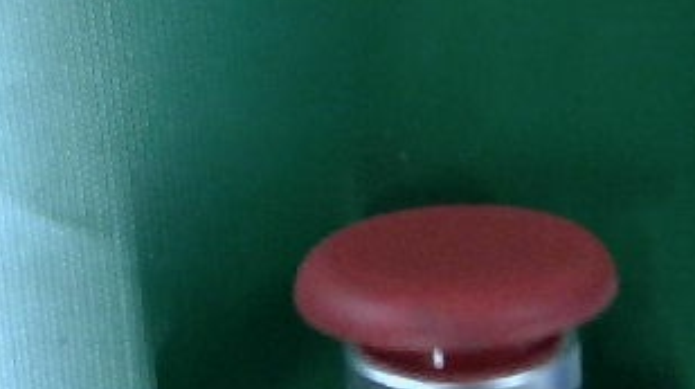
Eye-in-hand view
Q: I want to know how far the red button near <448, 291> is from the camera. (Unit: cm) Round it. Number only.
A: 13
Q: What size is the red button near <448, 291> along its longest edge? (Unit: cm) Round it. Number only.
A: 4
